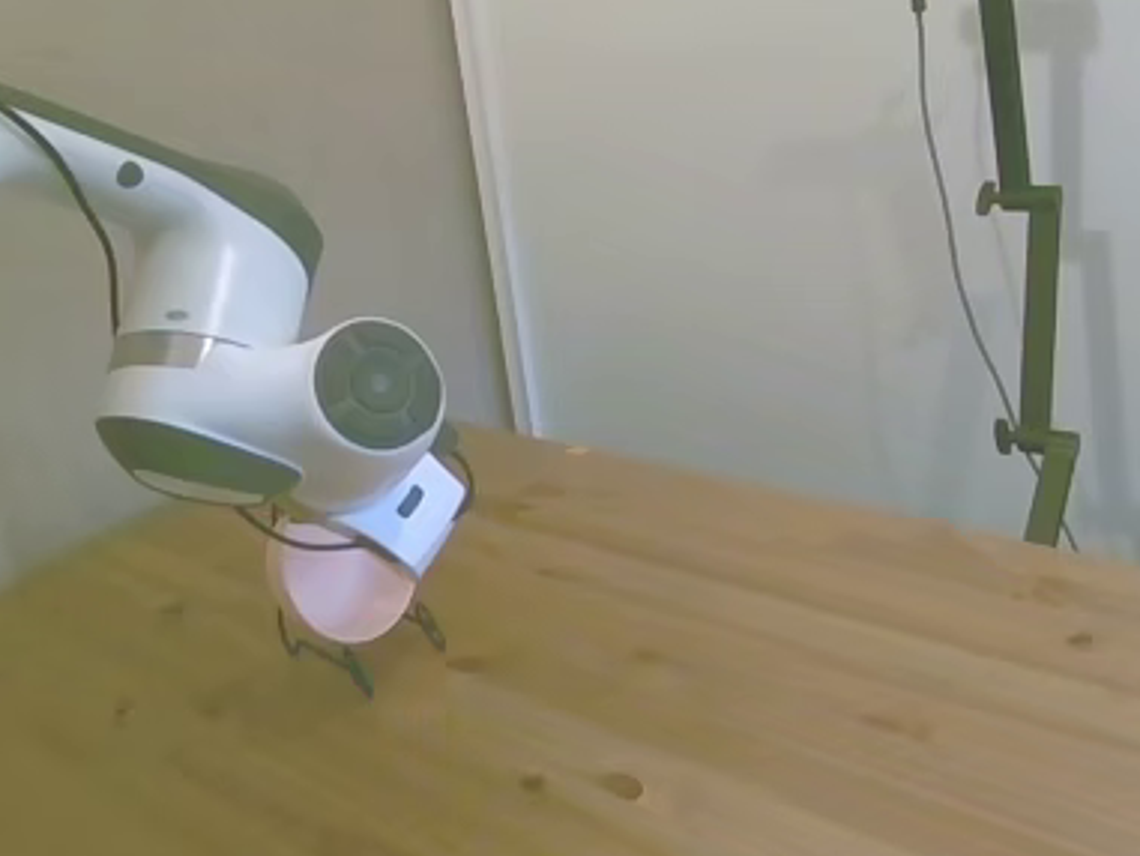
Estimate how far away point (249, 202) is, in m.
0.643
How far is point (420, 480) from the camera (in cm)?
73.7
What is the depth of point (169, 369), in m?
0.599
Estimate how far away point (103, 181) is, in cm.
58.7
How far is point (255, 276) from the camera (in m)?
0.632
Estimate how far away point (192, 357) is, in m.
0.602
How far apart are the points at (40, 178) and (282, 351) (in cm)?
14.3
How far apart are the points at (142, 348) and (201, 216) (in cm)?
7.7
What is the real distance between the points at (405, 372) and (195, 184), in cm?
15.3
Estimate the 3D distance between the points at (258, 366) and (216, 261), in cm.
6.8
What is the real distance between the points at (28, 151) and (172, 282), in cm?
10.6
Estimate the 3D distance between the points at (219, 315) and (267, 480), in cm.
9.0
